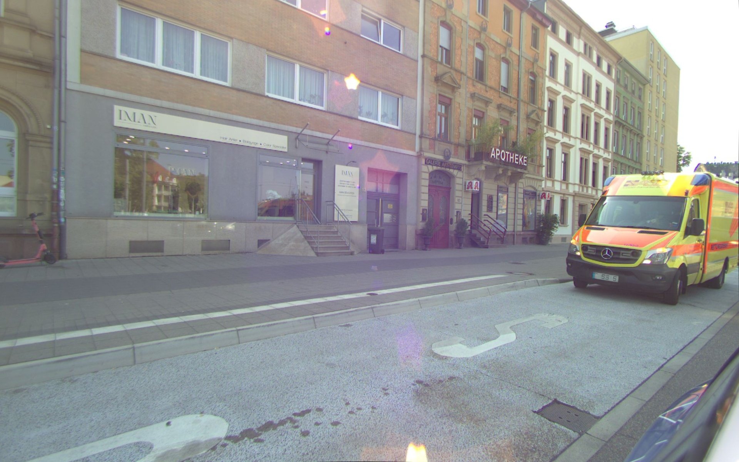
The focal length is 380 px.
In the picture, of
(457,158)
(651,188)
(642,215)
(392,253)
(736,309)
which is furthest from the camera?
(457,158)

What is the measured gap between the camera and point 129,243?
1100 centimetres

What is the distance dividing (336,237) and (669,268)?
992 cm

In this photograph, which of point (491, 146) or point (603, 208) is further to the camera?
point (491, 146)

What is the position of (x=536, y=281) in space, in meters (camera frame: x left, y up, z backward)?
(-3.87, -1.19, -8.60)

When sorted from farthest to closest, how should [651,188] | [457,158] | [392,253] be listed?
[457,158] → [392,253] → [651,188]

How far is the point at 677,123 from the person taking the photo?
165 ft

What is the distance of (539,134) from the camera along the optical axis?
2318cm

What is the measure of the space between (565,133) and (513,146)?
31.9 feet

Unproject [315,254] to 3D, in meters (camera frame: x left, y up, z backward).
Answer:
(1.65, -0.92, -13.00)

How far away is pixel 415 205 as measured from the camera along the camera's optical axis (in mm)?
18647

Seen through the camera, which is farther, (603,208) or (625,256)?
(603,208)

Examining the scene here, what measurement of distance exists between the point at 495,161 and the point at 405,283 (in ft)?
51.8

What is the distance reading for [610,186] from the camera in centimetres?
923

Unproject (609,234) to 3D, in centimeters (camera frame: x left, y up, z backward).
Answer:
(-504, -16, -785)

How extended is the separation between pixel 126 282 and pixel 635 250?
9783 mm

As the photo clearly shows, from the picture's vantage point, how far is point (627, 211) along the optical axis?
370 inches

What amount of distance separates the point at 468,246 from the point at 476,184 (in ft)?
10.8

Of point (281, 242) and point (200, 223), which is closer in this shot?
point (200, 223)

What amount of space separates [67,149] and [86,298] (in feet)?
20.3

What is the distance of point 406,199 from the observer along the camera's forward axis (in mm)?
18431

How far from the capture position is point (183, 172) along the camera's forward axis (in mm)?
17180

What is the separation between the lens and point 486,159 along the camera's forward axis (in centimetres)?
2045
